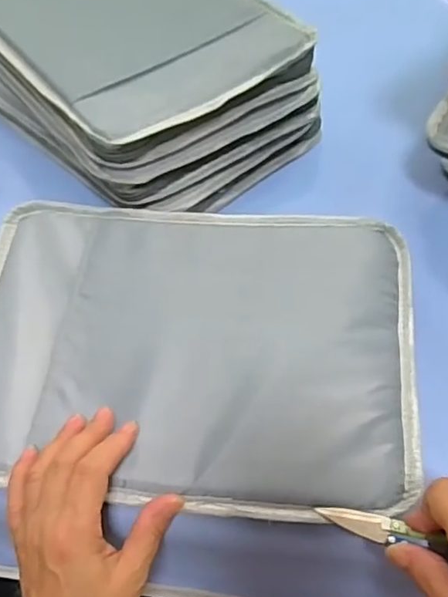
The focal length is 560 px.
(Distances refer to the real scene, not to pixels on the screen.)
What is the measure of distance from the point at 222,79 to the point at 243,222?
0.133 metres

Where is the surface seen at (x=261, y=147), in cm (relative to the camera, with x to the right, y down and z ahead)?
(3.4, -13.5, 53.2)

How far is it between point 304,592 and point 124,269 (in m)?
0.275

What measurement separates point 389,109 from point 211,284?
1.092 feet

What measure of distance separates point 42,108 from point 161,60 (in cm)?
11.4

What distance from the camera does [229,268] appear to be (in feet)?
1.417

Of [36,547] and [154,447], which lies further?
[154,447]

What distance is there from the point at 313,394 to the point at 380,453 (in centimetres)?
5.9

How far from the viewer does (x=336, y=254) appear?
43.1cm

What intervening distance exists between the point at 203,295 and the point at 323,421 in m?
0.128

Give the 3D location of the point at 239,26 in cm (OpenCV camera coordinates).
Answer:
(1.4, -24.8, 55.1)

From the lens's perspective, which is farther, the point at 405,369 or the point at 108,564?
the point at 405,369

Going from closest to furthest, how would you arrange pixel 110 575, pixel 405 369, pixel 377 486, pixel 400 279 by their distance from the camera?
pixel 110 575 < pixel 377 486 < pixel 405 369 < pixel 400 279

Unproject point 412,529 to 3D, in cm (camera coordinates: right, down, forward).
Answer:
(10.6, 13.0, 30.2)

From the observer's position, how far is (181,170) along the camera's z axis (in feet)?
1.608

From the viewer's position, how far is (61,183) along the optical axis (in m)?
0.536

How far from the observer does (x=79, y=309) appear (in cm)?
40.1

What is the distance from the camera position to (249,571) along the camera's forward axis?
0.386m

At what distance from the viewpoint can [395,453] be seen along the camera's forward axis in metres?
0.343

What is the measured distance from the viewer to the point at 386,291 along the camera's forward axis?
1.330ft

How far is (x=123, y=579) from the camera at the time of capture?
0.301 metres

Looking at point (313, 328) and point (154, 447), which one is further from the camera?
point (313, 328)

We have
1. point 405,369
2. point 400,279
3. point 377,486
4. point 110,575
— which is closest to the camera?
point 110,575
